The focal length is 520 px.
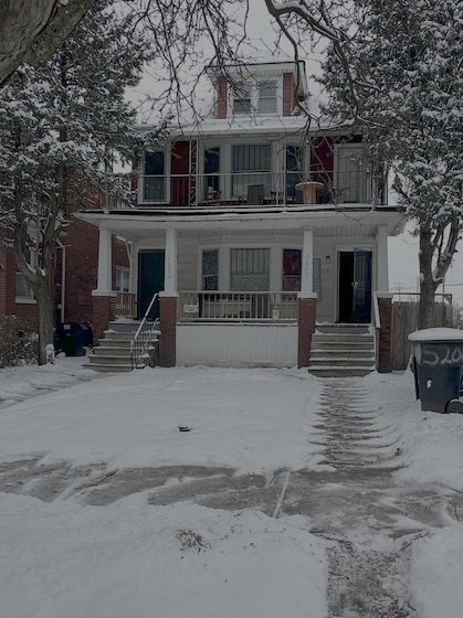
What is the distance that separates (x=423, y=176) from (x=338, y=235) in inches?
144

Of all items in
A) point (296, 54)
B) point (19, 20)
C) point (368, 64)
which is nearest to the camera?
point (19, 20)

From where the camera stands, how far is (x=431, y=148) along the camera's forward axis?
1219cm

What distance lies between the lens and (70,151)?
1287 cm

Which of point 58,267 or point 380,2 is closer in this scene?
point 380,2

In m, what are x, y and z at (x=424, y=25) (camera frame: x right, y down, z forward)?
(4.41, -6.45, 11.72)

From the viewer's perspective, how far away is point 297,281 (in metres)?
16.5

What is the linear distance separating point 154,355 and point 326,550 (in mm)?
11517

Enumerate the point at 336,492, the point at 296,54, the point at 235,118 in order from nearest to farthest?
the point at 336,492
the point at 296,54
the point at 235,118

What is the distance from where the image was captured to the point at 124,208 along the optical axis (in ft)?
52.5

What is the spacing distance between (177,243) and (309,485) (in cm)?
1226

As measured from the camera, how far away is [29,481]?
4878 millimetres

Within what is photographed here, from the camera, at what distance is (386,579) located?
298cm

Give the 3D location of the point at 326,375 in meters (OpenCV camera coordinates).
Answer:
(2.34, 1.64, 12.64)

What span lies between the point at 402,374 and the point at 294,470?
805cm

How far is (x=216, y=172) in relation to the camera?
57.2 feet

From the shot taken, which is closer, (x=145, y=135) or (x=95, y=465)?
(x=95, y=465)

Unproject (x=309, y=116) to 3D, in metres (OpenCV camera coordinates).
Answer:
(1.04, -2.52, 6.84)

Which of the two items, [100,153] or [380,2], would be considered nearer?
[380,2]

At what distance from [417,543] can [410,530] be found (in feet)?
0.97

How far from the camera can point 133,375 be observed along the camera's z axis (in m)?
12.4

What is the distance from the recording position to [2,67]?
285 centimetres

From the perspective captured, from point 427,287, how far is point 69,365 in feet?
33.4
